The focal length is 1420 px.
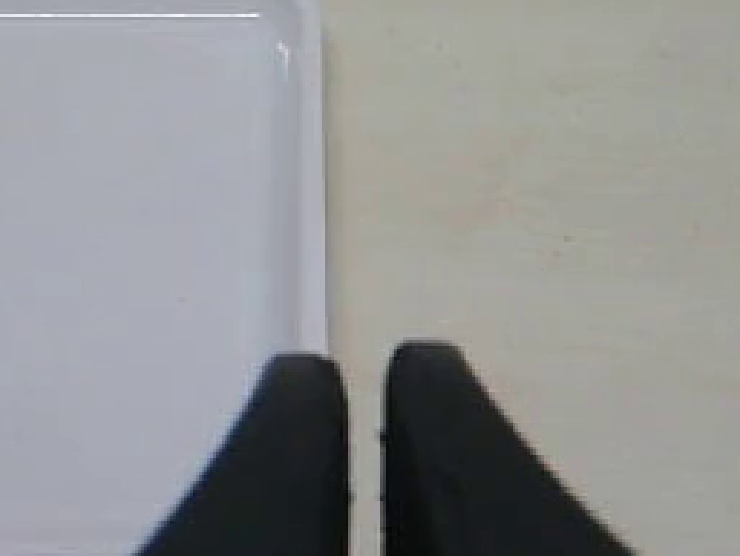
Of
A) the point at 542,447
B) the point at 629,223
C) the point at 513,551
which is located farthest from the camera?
the point at 629,223

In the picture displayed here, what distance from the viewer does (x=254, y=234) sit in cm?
44.0

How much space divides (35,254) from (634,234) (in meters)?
0.186

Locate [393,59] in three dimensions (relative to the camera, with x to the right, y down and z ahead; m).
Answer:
(0.009, -0.081, 0.524)

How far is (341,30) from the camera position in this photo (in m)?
0.538

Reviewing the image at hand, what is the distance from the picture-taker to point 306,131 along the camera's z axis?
1.545 feet

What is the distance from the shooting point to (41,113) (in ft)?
1.584

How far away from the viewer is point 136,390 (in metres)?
0.389

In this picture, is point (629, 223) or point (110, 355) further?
point (629, 223)

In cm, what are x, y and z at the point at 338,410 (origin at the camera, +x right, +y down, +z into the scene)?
(-0.2, 1.0, 10.7)

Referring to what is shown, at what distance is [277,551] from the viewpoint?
3.32 inches

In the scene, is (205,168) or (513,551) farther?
(205,168)

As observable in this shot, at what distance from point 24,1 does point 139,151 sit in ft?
0.342

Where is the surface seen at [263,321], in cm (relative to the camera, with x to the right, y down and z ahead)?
(-3.1, 1.2, 41.1)

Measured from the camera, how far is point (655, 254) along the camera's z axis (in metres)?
0.444

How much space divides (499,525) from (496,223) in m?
0.368

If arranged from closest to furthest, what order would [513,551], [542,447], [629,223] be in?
1. [513,551]
2. [542,447]
3. [629,223]

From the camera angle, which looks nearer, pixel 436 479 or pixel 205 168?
pixel 436 479

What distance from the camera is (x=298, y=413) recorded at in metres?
0.103

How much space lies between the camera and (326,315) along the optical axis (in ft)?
1.336

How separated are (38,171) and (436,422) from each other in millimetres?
376

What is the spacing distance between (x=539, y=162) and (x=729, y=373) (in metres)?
0.105

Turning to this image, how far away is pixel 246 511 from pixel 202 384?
0.305 metres
